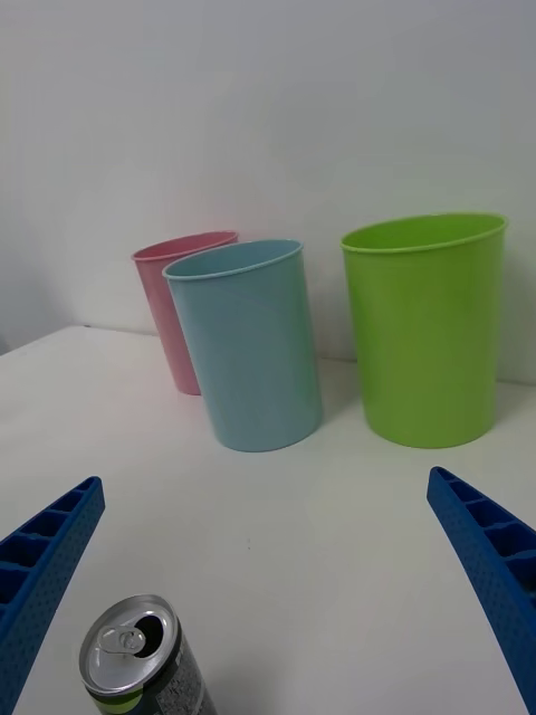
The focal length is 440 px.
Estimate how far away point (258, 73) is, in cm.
57.4
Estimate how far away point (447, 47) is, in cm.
45.0
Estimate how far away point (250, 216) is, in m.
0.685
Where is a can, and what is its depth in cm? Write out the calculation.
Pixel: (139, 658)
Endpoints: (87, 690), (189, 649)
Size in pixels = sqrt((189 - 87)**2 + (690 - 649)**2) = 110 px
Physical size ~ 5.2 cm
Distance = focal length * physical size / size in pixels = 440 * 5.2 / 110 = 20.8 cm
